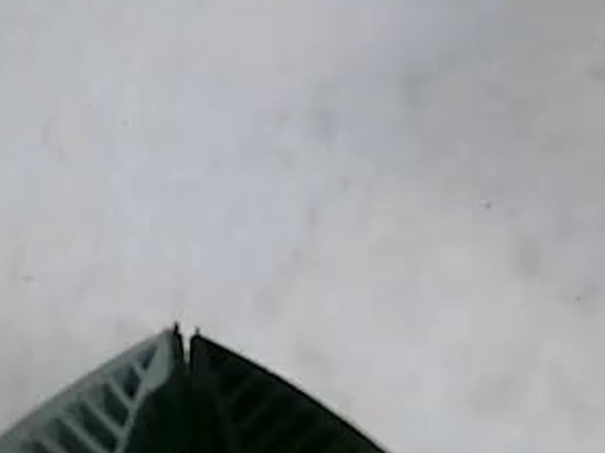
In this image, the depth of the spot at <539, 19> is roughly 24.2 centimetres.
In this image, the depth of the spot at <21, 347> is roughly 22.5 centimetres.
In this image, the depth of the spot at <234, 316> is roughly 21.8 centimetres.
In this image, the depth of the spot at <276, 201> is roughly 23.1 centimetres.
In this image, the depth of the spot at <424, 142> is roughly 23.1 centimetres.
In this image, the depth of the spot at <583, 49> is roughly 23.5 centimetres.
